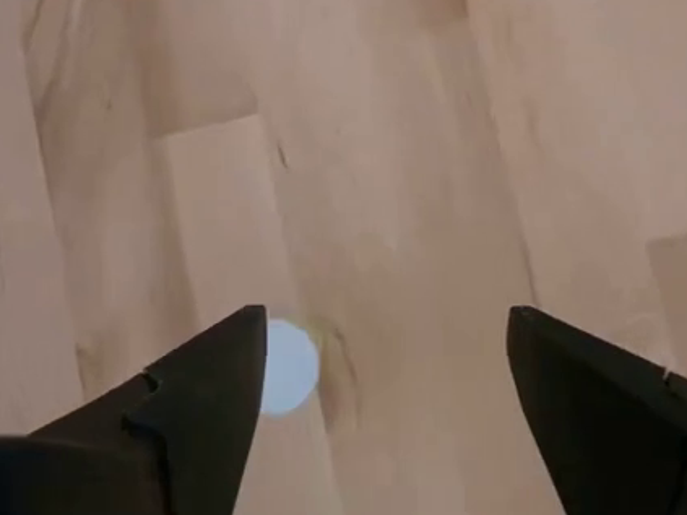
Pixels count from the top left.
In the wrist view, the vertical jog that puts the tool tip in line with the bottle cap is 32 mm down.
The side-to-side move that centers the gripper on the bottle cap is 26 mm to the left.
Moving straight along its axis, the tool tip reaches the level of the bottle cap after 33 mm.
